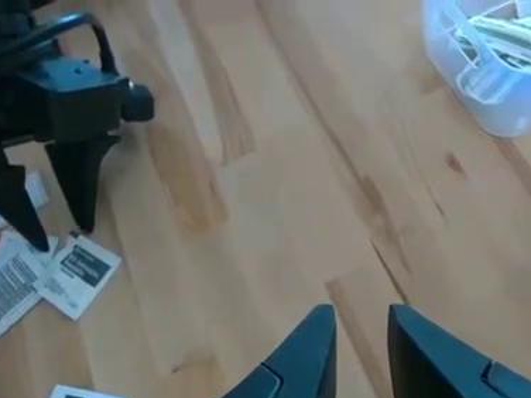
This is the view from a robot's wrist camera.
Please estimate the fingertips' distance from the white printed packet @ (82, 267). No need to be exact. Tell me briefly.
approx 32 cm
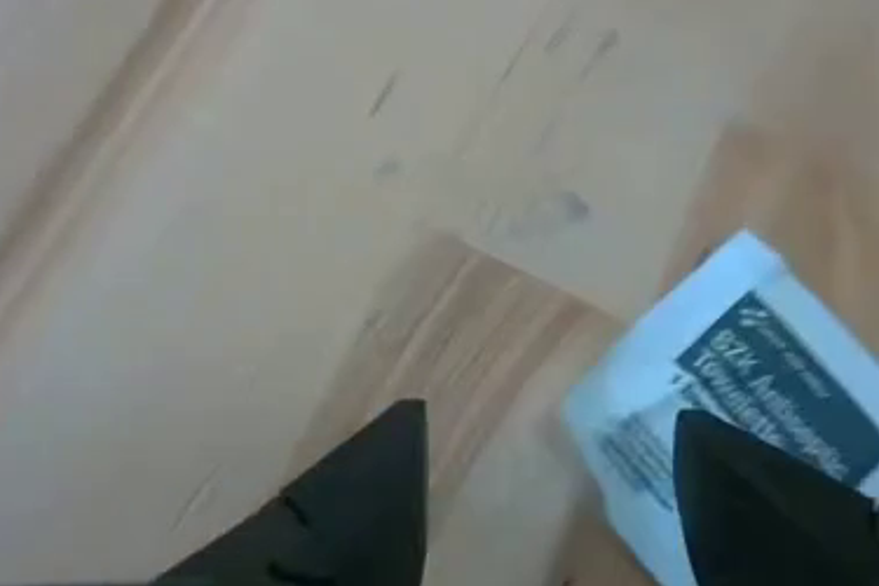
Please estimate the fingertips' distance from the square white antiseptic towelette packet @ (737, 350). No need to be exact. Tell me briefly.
approx 4 cm
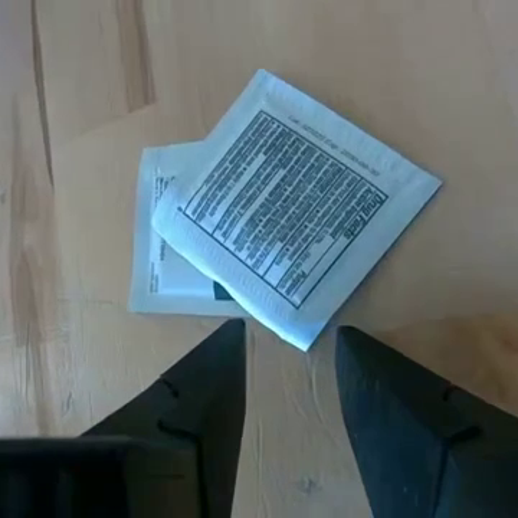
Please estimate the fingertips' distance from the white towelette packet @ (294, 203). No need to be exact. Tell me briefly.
approx 4 cm
